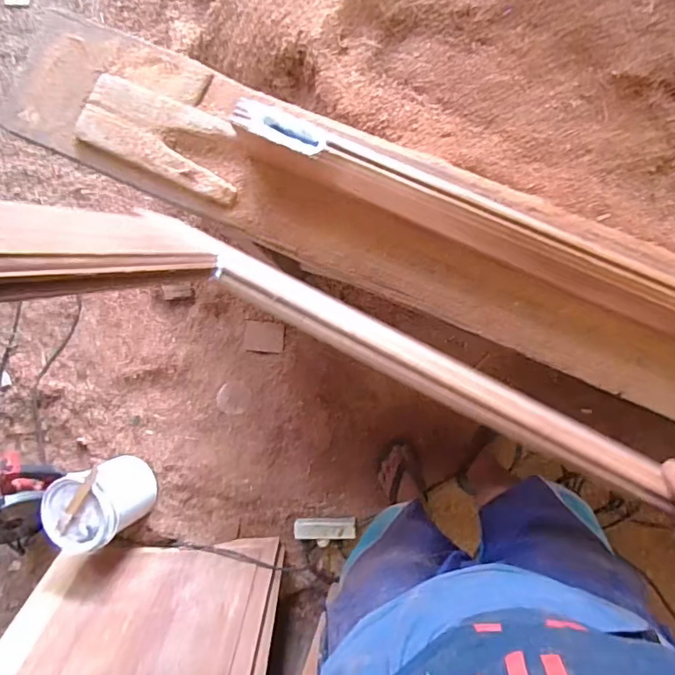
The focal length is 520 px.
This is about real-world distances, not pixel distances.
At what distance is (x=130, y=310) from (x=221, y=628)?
836 millimetres

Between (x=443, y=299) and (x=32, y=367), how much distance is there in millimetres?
1283

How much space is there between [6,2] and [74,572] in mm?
1594

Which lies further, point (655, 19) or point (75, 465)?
point (75, 465)

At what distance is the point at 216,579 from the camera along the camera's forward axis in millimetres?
1251

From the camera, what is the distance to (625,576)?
0.629 m

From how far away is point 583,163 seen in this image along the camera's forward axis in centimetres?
70.0

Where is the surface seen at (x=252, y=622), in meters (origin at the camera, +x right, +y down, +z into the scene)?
(-0.191, 0.637, 1.152)

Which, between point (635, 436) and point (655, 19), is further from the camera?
point (635, 436)

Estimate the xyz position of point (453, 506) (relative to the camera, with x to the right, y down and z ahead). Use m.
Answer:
(0.280, 0.406, 1.242)

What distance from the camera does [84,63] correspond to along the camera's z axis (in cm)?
77.3

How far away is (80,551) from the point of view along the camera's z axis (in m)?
1.243

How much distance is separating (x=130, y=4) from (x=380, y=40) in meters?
0.995

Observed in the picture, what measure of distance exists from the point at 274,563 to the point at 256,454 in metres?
0.270

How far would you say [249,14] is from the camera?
3.403 ft

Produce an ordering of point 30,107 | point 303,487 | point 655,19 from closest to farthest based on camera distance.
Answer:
point 655,19 < point 30,107 < point 303,487

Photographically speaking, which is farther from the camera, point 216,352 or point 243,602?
point 216,352

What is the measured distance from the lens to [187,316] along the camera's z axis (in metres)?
1.404

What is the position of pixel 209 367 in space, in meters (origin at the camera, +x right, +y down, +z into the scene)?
(-0.343, 0.081, 1.377)

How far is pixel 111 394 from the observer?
142.7cm

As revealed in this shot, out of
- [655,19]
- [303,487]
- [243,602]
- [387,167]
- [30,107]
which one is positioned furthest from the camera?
[303,487]

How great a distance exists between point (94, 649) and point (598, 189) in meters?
1.329

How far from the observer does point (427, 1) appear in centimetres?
78.6
